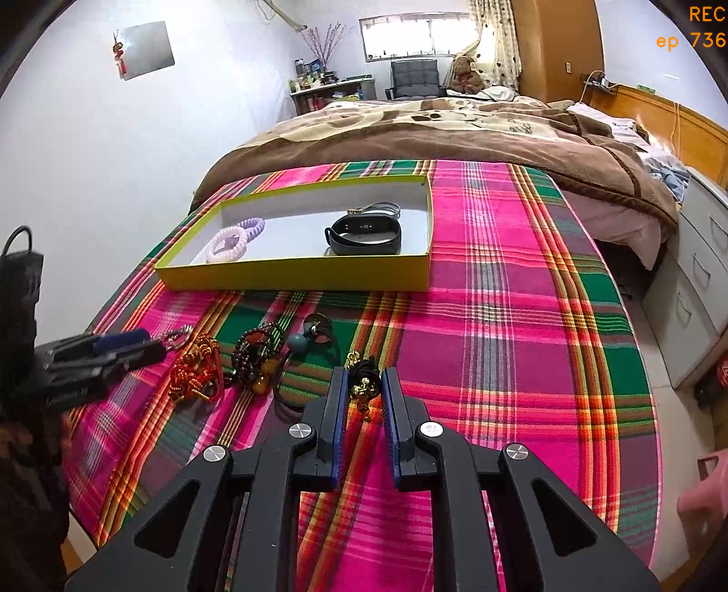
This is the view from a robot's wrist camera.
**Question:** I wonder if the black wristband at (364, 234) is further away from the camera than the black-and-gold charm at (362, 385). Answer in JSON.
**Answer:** {"estimate": true}

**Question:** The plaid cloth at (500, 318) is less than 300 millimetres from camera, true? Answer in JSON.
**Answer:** {"estimate": true}

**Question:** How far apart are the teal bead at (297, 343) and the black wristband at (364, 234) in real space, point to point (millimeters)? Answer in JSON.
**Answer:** {"estimate_mm": 132}

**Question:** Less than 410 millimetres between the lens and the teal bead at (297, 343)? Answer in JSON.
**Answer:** {"estimate": true}

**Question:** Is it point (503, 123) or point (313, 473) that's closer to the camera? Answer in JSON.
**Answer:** {"estimate": "point (313, 473)"}

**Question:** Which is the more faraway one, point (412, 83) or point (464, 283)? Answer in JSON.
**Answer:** {"estimate": "point (412, 83)"}

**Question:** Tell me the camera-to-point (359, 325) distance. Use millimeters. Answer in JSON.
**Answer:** {"estimate_mm": 188}

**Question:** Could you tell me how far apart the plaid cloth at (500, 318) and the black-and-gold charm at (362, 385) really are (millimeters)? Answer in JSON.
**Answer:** {"estimate_mm": 109}

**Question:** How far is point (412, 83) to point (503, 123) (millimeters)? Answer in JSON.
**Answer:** {"estimate_mm": 1864}

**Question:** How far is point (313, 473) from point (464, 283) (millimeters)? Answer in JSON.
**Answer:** {"estimate_mm": 174}

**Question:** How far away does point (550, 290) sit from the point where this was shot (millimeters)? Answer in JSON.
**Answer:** {"estimate_mm": 177}

